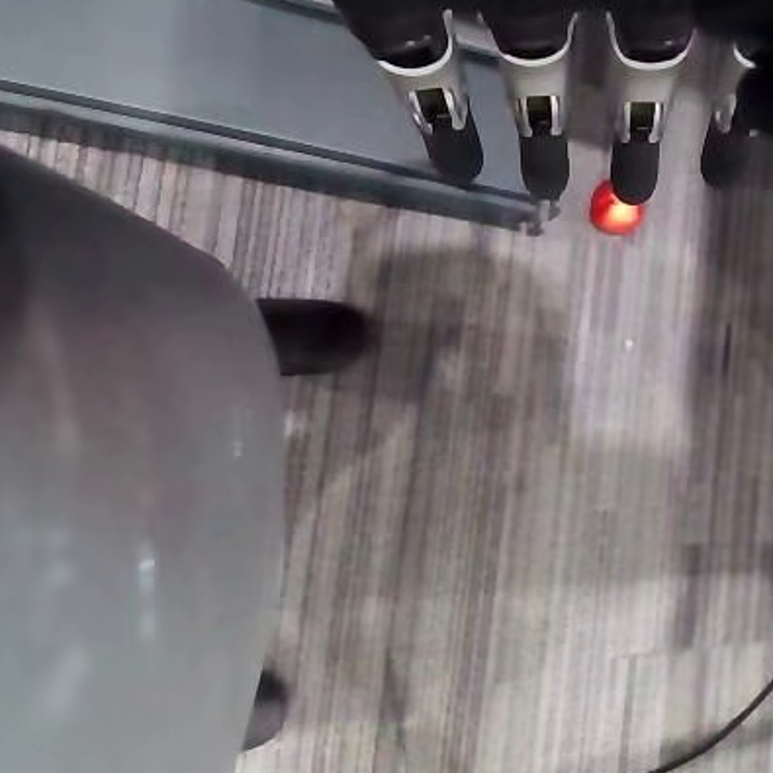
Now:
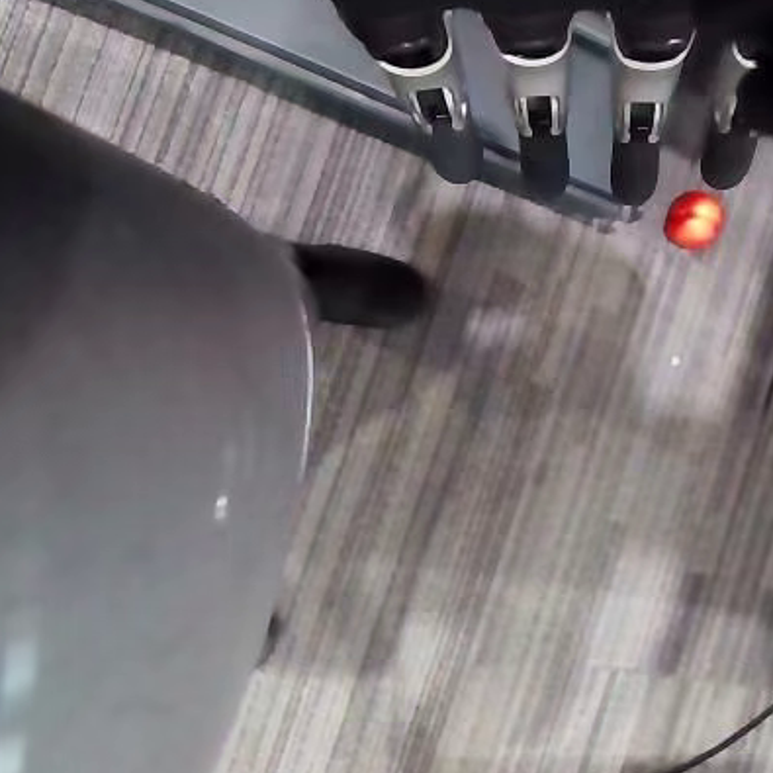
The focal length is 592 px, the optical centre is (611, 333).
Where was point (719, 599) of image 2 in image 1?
[719, 565]
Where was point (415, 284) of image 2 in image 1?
[355, 322]
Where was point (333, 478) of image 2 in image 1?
[312, 531]
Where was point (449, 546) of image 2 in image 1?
[443, 573]
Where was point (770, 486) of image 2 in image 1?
[744, 445]
